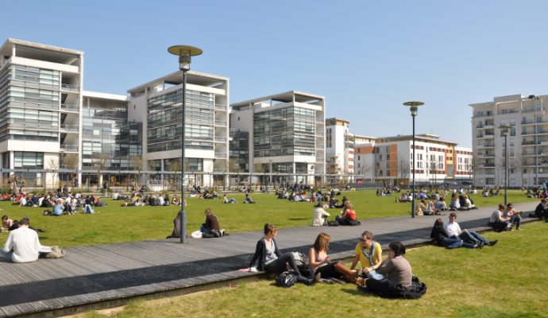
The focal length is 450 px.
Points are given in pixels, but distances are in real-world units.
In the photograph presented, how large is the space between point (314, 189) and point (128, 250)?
56.3 meters

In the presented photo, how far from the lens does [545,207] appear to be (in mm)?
22016

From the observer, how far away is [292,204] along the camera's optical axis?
3694 centimetres

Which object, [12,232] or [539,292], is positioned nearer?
[539,292]

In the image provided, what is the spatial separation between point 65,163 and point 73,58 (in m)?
18.0

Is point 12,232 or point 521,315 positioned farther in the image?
point 12,232

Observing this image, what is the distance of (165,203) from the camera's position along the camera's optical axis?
35.5 metres

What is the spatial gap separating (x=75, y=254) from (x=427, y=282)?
8651mm

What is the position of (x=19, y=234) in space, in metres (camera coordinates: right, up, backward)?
(-5.95, -1.75, -10.48)

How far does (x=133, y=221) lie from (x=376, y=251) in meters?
15.3

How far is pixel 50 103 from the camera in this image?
72500mm

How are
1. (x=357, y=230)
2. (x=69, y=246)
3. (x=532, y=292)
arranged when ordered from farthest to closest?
(x=357, y=230) > (x=69, y=246) > (x=532, y=292)

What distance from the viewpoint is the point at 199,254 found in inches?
468

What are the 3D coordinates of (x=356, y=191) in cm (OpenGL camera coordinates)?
(1369, -549, -7469)

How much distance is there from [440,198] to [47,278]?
2520 centimetres

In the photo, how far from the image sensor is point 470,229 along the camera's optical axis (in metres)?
17.5

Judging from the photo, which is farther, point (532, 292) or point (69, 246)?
point (69, 246)

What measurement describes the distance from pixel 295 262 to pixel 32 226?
15.1 meters

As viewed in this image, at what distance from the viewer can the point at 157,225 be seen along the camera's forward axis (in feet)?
66.0

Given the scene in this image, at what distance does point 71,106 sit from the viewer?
7600cm

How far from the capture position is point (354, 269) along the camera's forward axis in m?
9.95

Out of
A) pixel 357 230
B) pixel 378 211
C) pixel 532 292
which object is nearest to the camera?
pixel 532 292

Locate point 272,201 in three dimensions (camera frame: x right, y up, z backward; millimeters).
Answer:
(-185, -3955, -41750)
